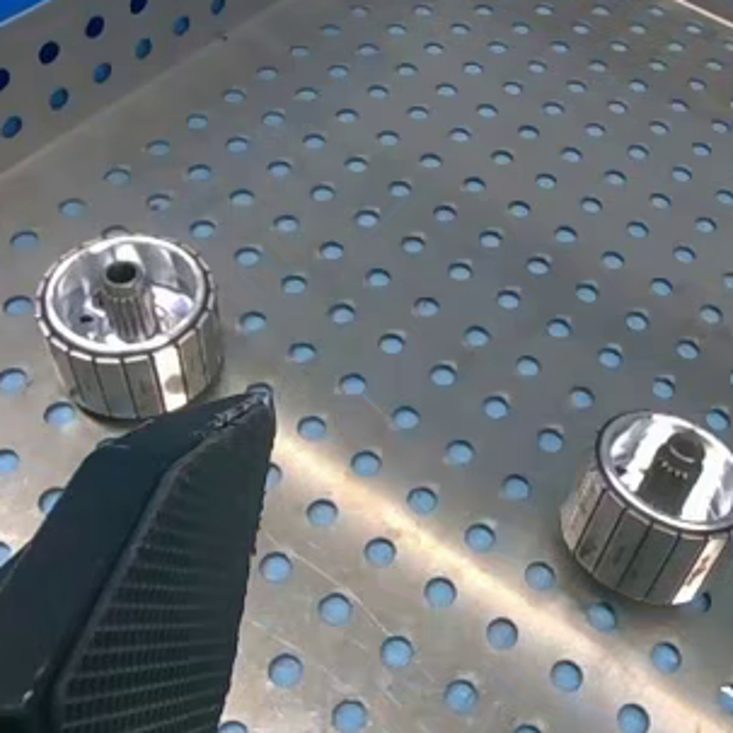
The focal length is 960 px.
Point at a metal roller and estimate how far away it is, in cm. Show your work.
Position in the image: (124, 303)
Edges: (47, 338), (215, 314)
Span in the image = √((215 - 47)² + (338 - 314)²) = 170 px
Real span ≈ 3.7 cm
Depth = focal length × real span / span in the image = 960 × 3.7 / 170 = 20.9 cm
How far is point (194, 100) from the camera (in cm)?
30.6
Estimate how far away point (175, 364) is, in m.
0.224
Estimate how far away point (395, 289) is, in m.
0.271
